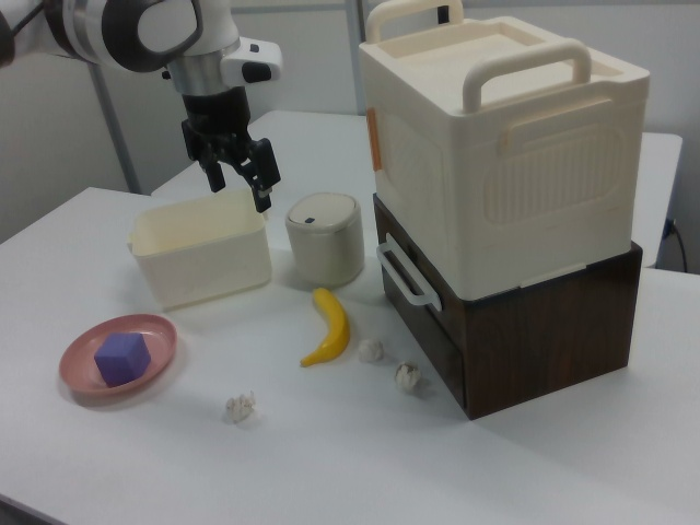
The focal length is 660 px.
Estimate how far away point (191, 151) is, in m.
0.886
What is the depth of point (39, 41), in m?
0.687
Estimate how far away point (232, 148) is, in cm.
81.9
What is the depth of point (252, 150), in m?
0.792
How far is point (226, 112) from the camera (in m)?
0.780
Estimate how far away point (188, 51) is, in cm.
72.3
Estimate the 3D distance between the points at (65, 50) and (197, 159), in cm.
23.5
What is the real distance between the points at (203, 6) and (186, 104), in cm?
12.7
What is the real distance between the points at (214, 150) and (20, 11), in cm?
26.6
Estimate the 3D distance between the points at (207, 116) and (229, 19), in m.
0.112
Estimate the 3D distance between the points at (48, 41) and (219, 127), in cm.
19.9
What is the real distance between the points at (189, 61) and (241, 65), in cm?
5.6
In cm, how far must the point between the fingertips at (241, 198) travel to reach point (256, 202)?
5.1
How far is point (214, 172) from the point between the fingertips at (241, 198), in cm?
5.2
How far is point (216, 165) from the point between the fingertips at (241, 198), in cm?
5.7
